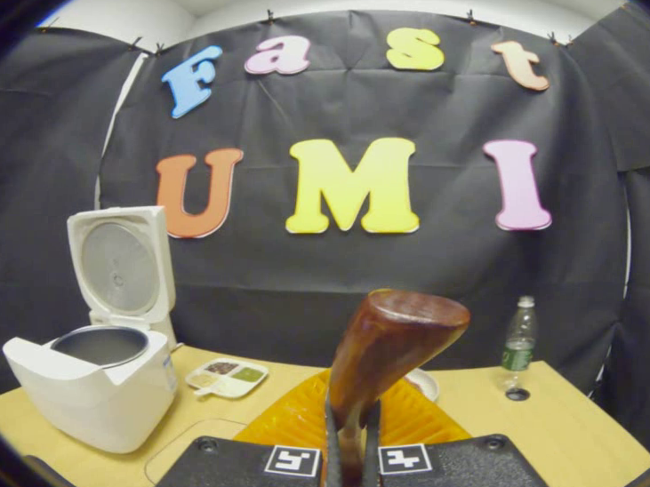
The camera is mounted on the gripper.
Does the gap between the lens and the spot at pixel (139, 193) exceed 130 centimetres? no
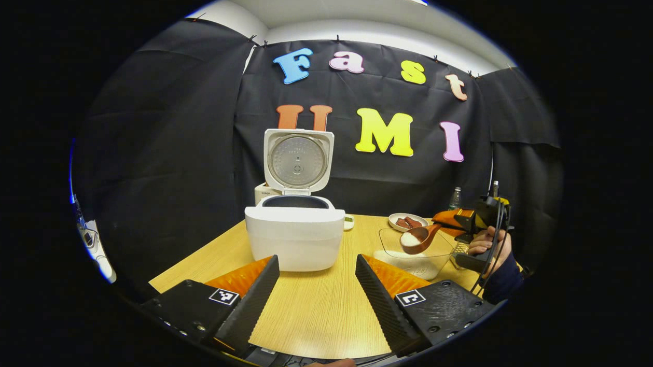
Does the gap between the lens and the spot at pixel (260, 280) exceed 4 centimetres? yes
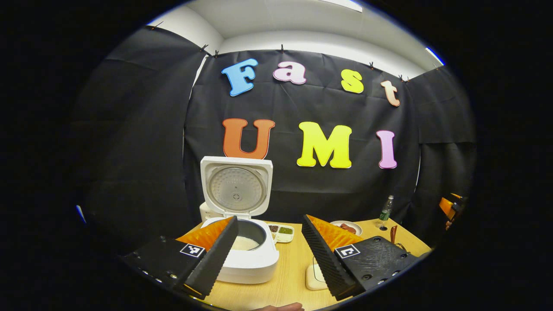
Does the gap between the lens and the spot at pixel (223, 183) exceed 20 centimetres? yes
